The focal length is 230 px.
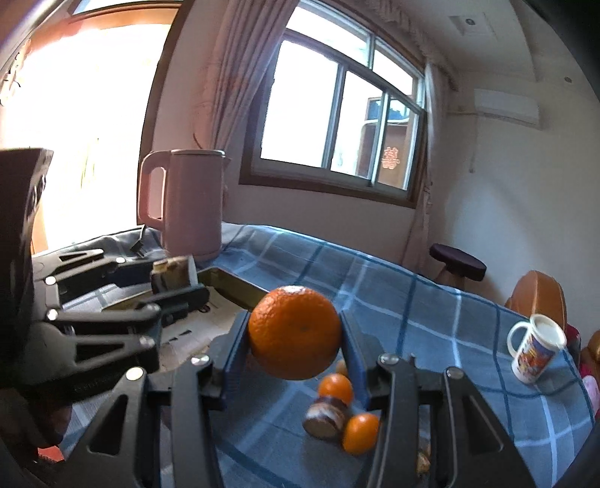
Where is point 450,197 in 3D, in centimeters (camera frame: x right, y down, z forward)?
(172.5, -65.2, 202.8)

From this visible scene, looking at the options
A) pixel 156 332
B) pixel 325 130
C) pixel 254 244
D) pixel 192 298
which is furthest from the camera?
pixel 325 130

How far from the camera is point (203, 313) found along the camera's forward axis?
0.30 m

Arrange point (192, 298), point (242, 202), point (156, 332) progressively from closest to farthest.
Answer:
point (156, 332), point (192, 298), point (242, 202)

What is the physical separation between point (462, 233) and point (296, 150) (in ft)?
6.34

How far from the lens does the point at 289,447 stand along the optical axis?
0.476ft

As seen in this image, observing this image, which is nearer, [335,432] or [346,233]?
[335,432]

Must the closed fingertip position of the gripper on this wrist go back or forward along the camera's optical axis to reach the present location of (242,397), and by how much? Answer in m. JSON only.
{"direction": "forward", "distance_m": 0.059}

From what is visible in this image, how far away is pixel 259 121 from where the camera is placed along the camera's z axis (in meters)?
1.07

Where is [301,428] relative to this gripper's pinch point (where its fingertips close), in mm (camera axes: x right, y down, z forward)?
(6, 118, 36)

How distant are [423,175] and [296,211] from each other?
5.154 ft

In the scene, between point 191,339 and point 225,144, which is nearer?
point 191,339

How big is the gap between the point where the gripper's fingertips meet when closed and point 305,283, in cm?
28.6

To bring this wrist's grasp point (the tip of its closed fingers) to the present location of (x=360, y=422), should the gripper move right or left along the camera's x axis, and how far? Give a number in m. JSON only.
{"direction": "right", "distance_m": 0.056}

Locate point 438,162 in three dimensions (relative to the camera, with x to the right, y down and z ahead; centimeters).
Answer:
(157.0, -101.7, 195.9)

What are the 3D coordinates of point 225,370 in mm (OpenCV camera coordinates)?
(-23, 39, 71)

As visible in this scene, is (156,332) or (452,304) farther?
(452,304)

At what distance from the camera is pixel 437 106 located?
1.57 meters

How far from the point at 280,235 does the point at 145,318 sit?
0.43m

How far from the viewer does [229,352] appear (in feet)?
0.26

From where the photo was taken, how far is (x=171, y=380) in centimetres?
6.5

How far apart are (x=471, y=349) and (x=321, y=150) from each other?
4.887ft

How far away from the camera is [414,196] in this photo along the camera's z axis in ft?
6.88

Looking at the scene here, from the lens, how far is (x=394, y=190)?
1.97 m

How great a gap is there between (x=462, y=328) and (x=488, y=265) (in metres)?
2.19

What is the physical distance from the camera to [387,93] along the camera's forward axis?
146.8 centimetres

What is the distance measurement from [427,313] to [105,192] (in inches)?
53.62
